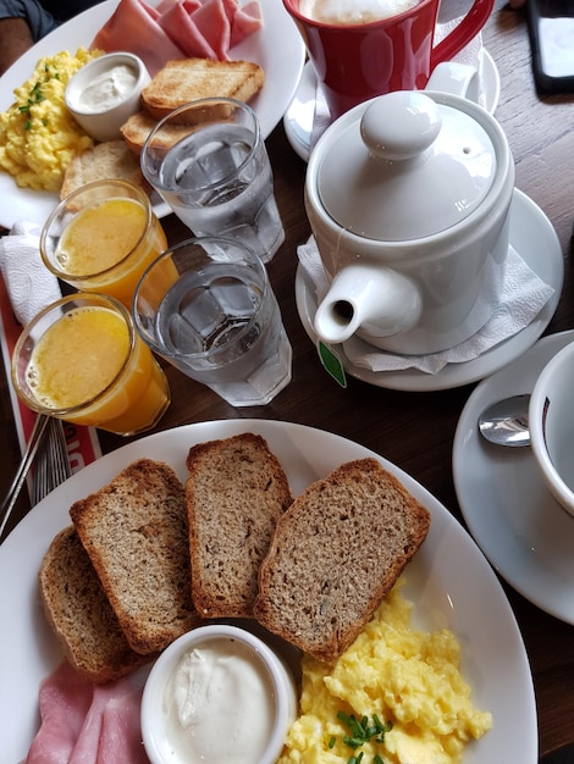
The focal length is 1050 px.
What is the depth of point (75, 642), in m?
0.551
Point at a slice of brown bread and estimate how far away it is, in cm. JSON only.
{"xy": [337, 557], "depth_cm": 53.4}
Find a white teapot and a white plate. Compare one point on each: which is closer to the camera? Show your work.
White teapot: pixel (410, 217), depth ≈ 48.0 cm
White plate: pixel (496, 358), depth ≈ 55.2 cm
Comparison: 48.0 < 55.2
Closer to the camera: white teapot
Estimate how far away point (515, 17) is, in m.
0.695
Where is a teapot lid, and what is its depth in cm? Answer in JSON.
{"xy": [406, 167], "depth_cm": 47.7}
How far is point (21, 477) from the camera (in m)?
0.610
